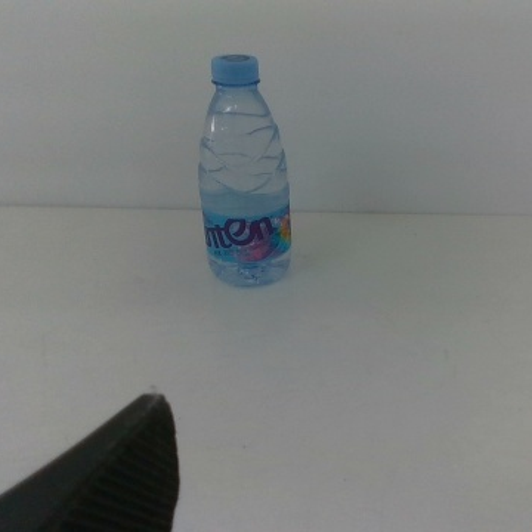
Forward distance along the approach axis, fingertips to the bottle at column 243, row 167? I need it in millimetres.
371 mm.
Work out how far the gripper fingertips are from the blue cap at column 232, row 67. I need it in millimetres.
389 mm.
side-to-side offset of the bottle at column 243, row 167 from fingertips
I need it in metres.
Left 0.080 m.
